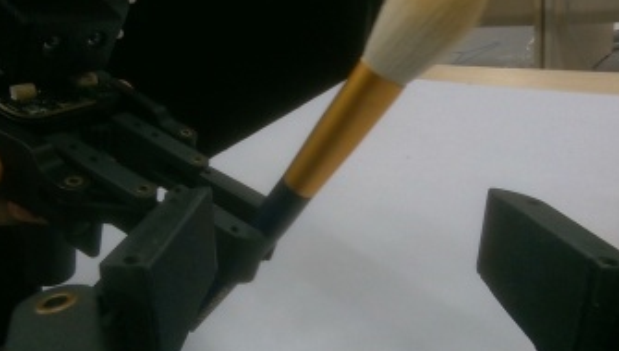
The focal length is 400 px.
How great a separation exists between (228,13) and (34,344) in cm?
94.9

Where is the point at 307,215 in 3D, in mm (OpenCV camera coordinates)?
(-2, 35, 353)

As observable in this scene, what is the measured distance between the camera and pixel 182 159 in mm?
172

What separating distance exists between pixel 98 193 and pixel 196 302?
0.074 metres

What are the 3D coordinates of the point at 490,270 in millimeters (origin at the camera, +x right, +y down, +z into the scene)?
(46, 24, 101)

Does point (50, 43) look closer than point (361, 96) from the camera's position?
No

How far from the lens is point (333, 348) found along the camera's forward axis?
23.3cm

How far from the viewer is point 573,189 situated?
285 millimetres

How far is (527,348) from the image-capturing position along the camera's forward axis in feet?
0.656

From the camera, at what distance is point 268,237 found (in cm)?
14.1

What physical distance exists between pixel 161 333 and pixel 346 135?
7.1 centimetres

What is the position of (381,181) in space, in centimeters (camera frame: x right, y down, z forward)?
(6.5, 0.6, 36.2)

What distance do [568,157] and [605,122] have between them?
0.201 feet

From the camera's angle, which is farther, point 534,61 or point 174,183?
point 534,61

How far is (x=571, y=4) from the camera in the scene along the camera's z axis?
143.4 centimetres

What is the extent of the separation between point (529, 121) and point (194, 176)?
33.2 cm

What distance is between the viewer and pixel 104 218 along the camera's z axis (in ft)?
0.452

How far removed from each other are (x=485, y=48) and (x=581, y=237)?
2.572 m

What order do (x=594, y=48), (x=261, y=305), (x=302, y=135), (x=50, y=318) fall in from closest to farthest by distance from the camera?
(x=50, y=318) → (x=261, y=305) → (x=302, y=135) → (x=594, y=48)

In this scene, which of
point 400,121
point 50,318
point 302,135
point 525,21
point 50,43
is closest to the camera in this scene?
point 50,318

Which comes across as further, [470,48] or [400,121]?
[470,48]

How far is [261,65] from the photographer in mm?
1012

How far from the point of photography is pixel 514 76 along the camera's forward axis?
1.684ft
